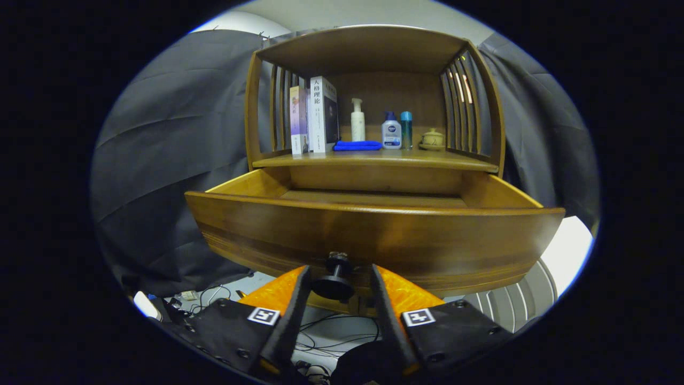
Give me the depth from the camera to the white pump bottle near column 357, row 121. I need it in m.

approx. 0.496 metres

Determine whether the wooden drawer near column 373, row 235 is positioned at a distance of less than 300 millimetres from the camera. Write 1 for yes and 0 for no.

1

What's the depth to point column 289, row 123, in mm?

approx. 473 millimetres

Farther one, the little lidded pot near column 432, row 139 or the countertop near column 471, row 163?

the little lidded pot

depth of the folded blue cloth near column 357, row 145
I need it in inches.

approx. 18.7 inches

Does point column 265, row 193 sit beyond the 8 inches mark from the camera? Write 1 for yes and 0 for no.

1

